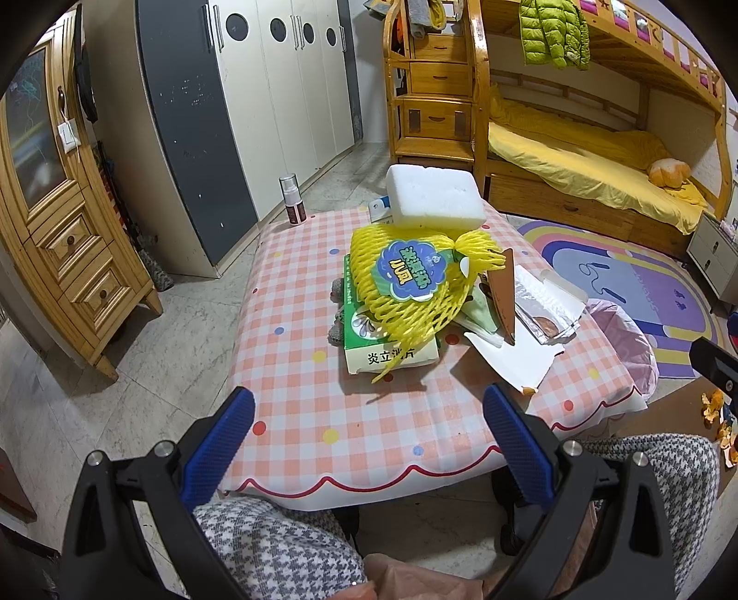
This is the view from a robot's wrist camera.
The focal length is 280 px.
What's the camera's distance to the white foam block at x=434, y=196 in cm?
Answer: 26.5 cm.
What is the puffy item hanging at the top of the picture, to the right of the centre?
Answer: It is a bright green quilted jacket.
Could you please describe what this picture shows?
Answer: The picture shows a bedroom viewed from behind a gripper's two jaws, with assorted items on a table covered by a checked cloth, wardrobes to the left, and a wooden bunk bed to the right.
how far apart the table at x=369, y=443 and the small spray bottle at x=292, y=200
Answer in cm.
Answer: 41.7 cm.
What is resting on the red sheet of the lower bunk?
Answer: The sheet on the lower bunk is yellow rather than red, and a rounded orange-tan object rests on it.
